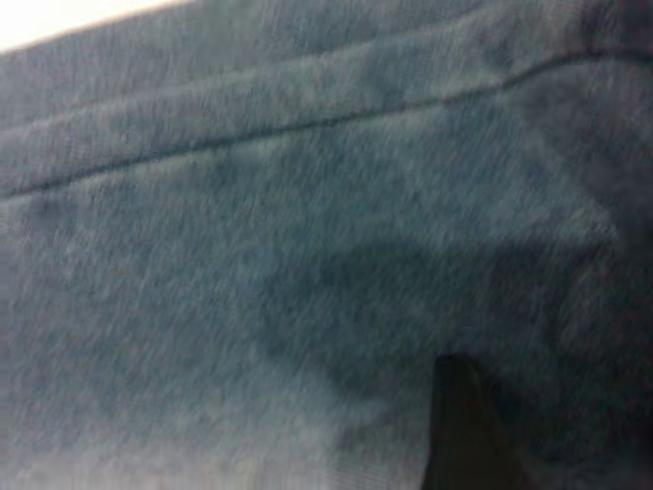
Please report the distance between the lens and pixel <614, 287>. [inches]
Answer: 4.6 inches
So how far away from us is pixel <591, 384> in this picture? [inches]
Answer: 4.6 inches
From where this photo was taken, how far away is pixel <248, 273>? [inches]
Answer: 5.3 inches
